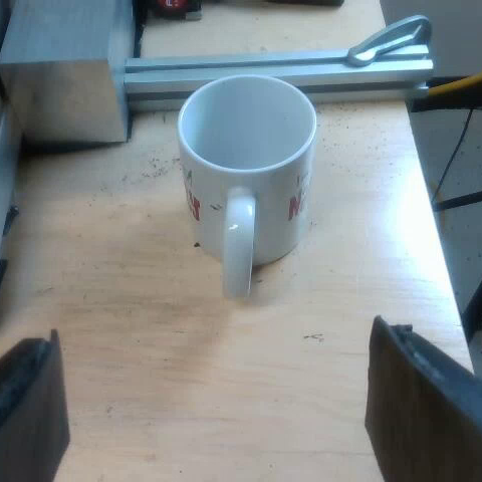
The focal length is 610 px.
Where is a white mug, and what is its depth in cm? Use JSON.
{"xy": [250, 161], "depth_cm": 42.7}
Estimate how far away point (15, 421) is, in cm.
8.8
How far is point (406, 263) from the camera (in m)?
0.41
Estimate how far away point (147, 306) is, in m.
0.40
